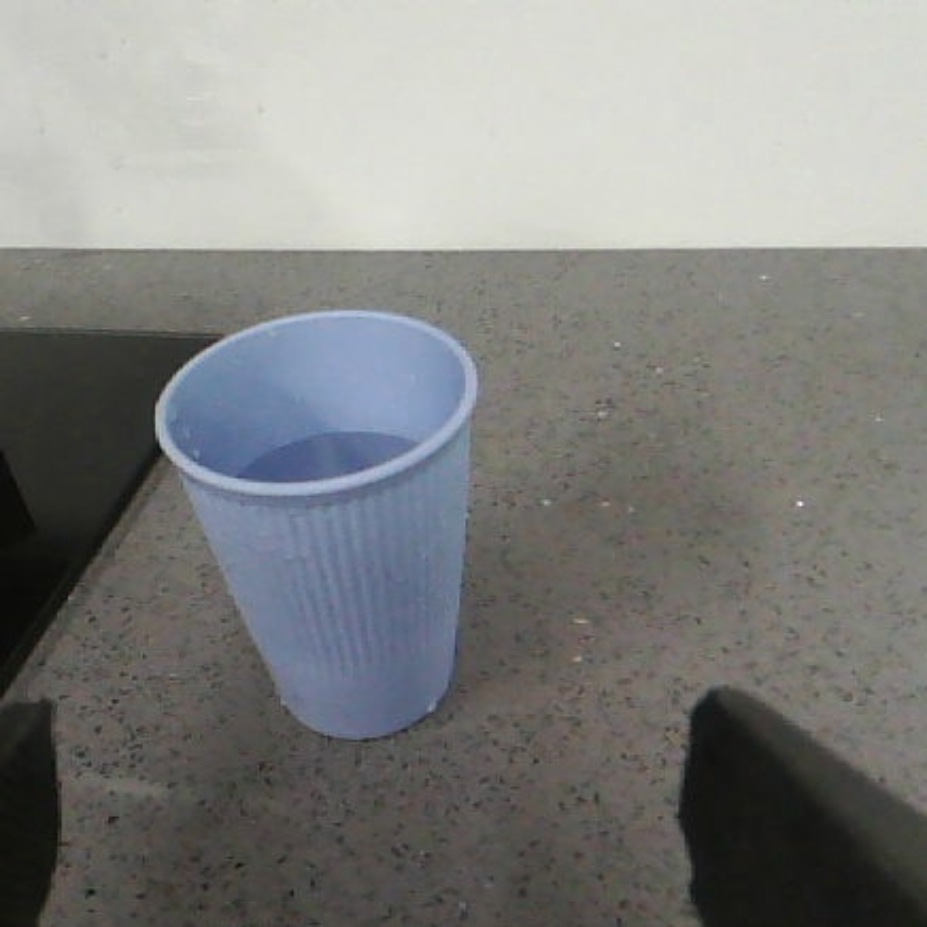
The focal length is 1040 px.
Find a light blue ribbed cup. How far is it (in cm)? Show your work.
Position in the image: (315, 434)
Edges: (277, 319), (448, 683)
Apparent size = √((448 − 277)² + (683 − 319)²) = 402 px
Real size ≈ 11.8 cm
Distance from the camera = focal length × real size ÷ apparent size = 1040 × 11.8 ÷ 402 = 30.5 cm
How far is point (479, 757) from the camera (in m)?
0.300
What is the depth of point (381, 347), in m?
0.292
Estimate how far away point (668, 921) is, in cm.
25.7
